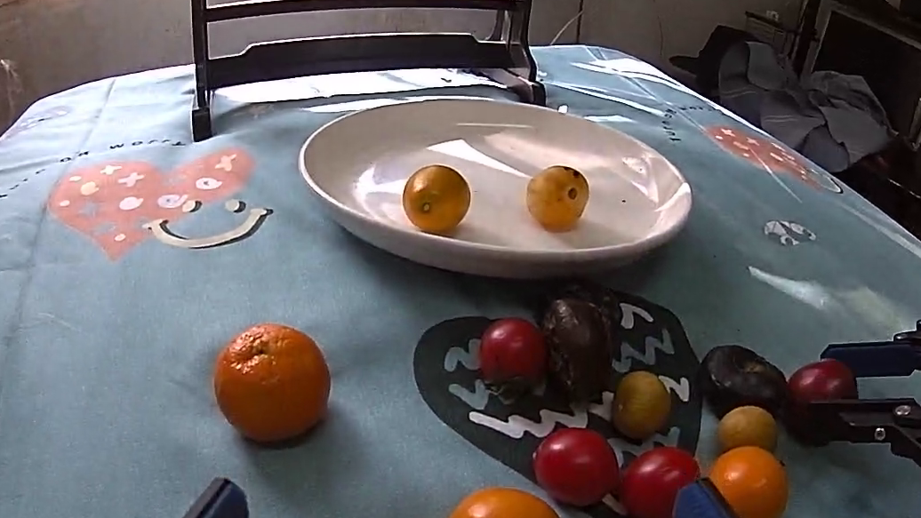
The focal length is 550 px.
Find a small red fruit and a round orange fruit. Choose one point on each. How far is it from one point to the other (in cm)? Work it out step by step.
Small red fruit: pixel (574, 464), depth: about 18.5 cm
Round orange fruit: pixel (273, 376), depth: about 18.7 cm
Difference in the image plane: about 11.1 cm
Depth difference = 18.7 - 18.5 = 0.2 cm
Distance = sqrt(difference in the image plane^2 + depth difference^2) = sqrt(11.1^2 + 0.2^2) = 11.1 cm
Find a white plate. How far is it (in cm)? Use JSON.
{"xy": [357, 163], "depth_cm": 36.9}
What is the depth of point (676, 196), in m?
0.332
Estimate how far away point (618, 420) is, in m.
0.217
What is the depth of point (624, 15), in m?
1.203
